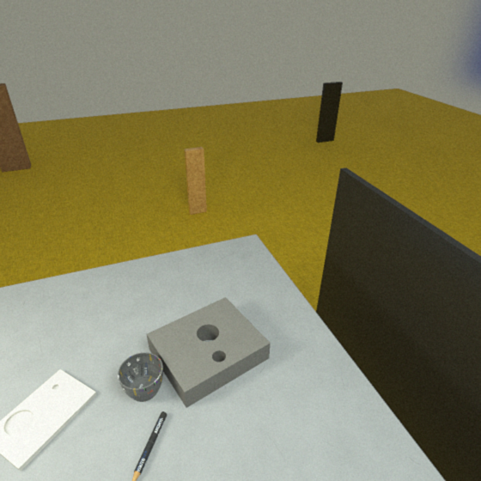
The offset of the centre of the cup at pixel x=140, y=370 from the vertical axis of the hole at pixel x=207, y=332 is 139 millimetres.
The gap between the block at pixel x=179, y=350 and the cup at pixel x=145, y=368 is 6 millimetres.
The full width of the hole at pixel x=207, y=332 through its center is 43 millimetres.
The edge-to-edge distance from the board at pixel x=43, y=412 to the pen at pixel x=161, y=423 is 123 millimetres.
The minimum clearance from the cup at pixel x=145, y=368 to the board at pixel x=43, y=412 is 49 millimetres.
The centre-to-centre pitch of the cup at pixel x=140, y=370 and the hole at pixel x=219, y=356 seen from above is 135 millimetres.
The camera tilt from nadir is 56 deg.
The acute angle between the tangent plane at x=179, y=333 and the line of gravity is 90 deg.
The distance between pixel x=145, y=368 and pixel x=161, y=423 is 107 millimetres.
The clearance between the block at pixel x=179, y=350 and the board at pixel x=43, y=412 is 115 millimetres.
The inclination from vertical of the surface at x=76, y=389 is 90 deg.
